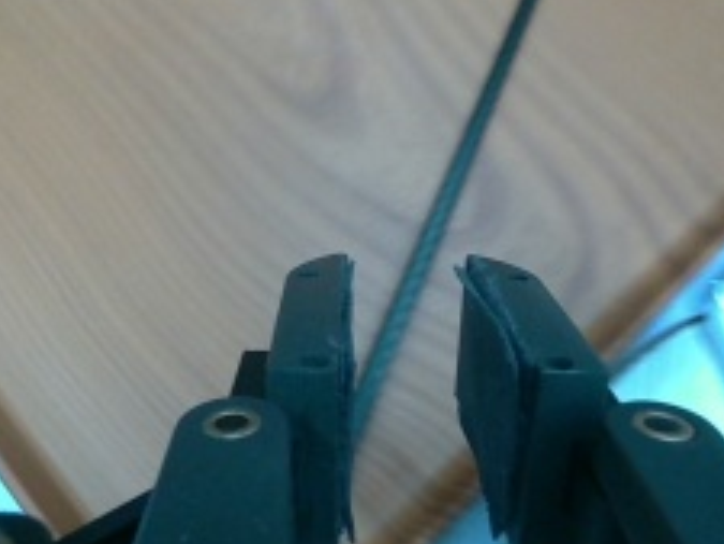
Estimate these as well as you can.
Give the depth of pixel <255, 500> relative to the camera. Use mm. Answer in JSON. -> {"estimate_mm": 60}
Tell me: pixel <664, 387> or pixel <252, 162>, which is nearer the camera? Answer in JSON. -> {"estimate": "pixel <664, 387>"}
Next, the distance between pixel <522, 432> and pixel <252, 162>. Use mm. Answer in JSON. -> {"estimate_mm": 128}
Which is the more faraway one, pixel <522, 432> or pixel <468, 246>? Answer in JSON. -> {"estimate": "pixel <468, 246>"}
Need depth of pixel <201, 391> from the camera. Use mm. Answer in JSON. -> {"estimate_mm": 163}
Determine the distance from pixel <255, 500> to pixel <194, 426>. Use mm. Answer in JSON. -> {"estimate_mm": 14}
